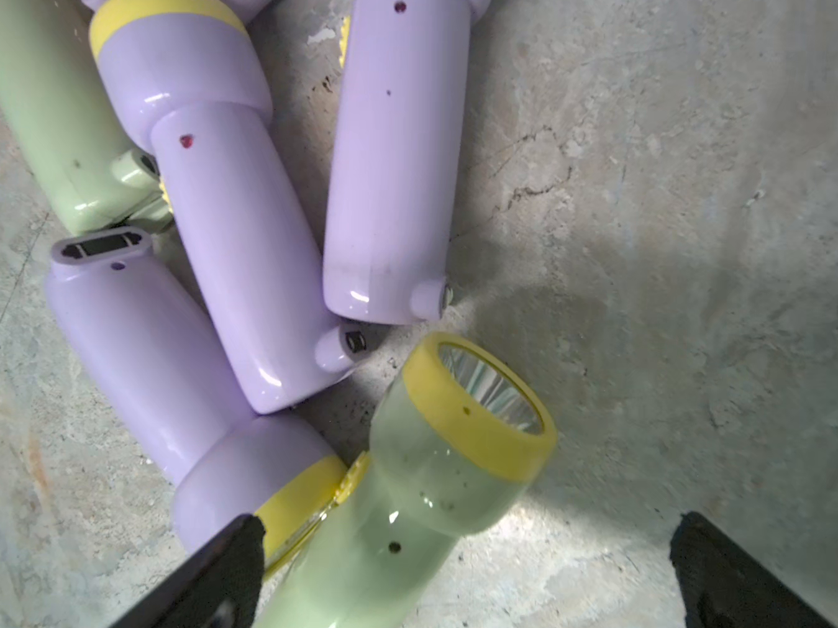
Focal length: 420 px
The end effector points straight at the green flashlight near (463, 432) after shifting 0.000m right and 0.020m up.
The remaining forward travel before the fingers are even with the green flashlight near (463, 432) is 0.010m.
